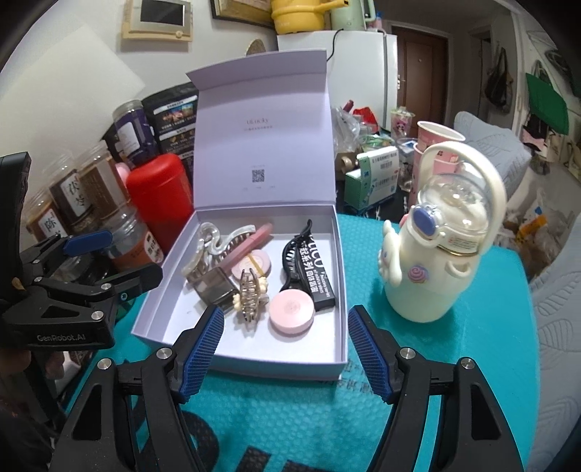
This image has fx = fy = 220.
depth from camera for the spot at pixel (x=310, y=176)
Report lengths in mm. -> 304
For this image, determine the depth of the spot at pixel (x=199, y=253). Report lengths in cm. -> 29.2
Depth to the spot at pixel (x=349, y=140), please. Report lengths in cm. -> 40.7
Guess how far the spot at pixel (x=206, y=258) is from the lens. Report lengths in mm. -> 295
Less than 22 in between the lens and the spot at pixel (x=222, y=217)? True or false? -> true
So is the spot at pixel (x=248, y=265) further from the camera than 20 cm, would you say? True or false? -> true
